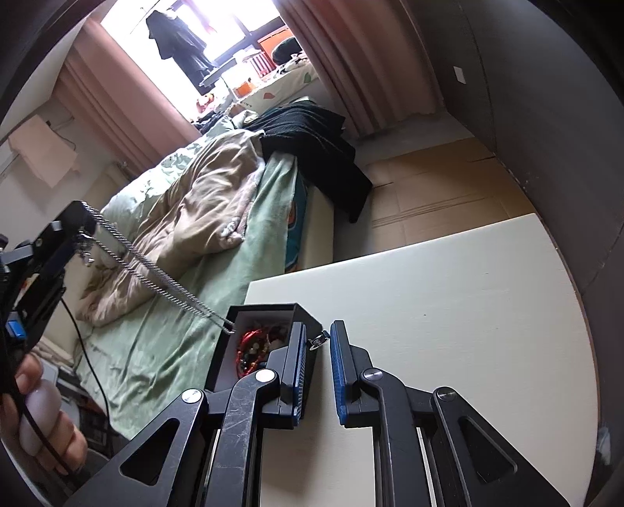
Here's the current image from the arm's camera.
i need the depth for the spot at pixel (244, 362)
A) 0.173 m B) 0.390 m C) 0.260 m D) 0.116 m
C

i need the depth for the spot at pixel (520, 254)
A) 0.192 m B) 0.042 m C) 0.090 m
A

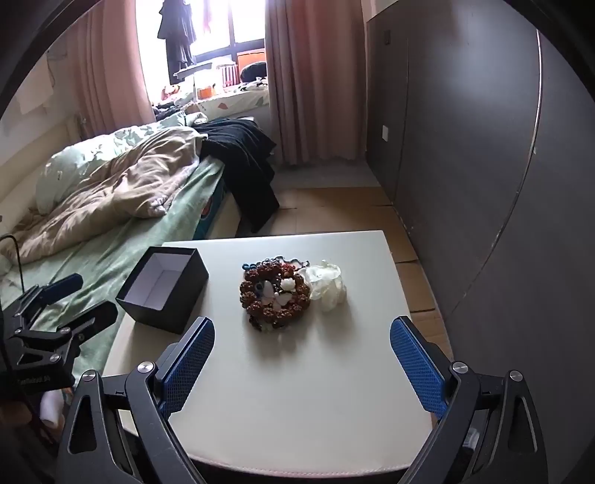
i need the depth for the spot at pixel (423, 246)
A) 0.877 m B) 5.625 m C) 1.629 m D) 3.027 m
A

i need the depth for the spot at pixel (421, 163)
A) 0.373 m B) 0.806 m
B

